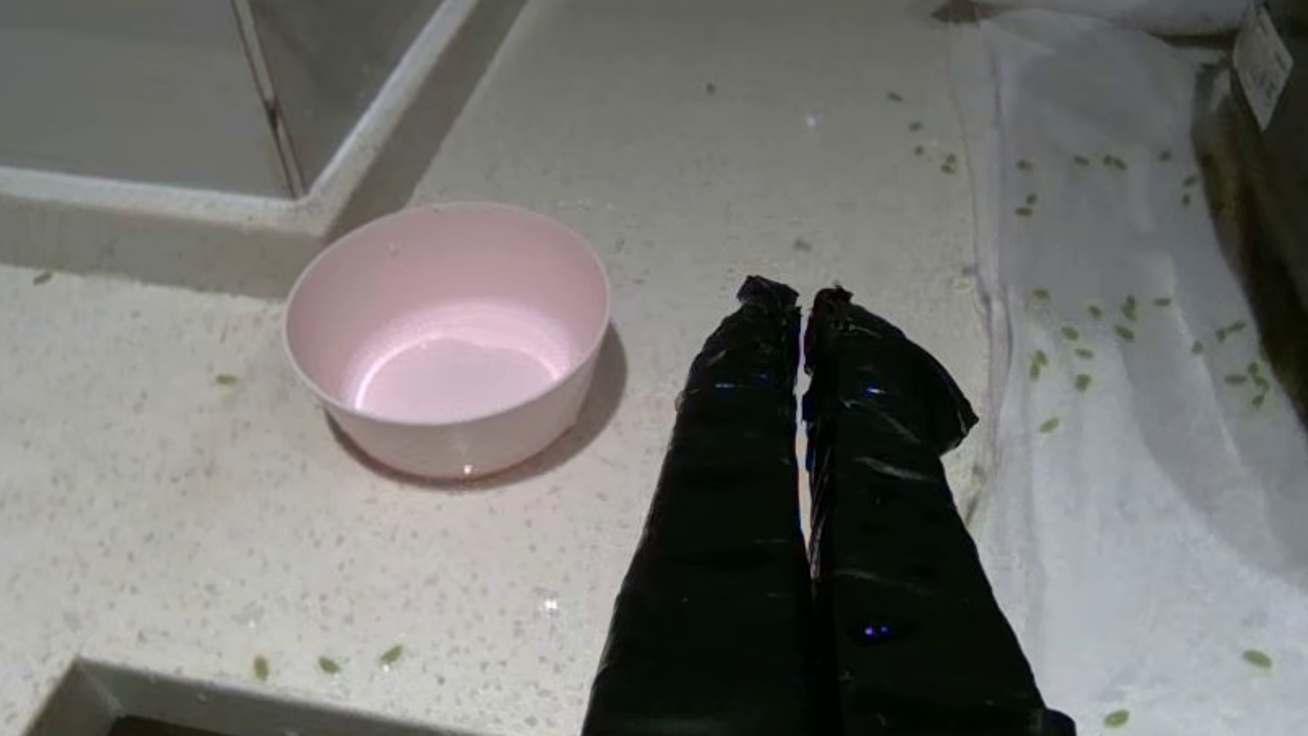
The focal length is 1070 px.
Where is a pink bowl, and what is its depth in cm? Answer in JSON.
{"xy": [446, 315], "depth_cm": 43.9}
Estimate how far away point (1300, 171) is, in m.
0.394
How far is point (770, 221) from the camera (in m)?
0.502
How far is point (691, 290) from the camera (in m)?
0.466
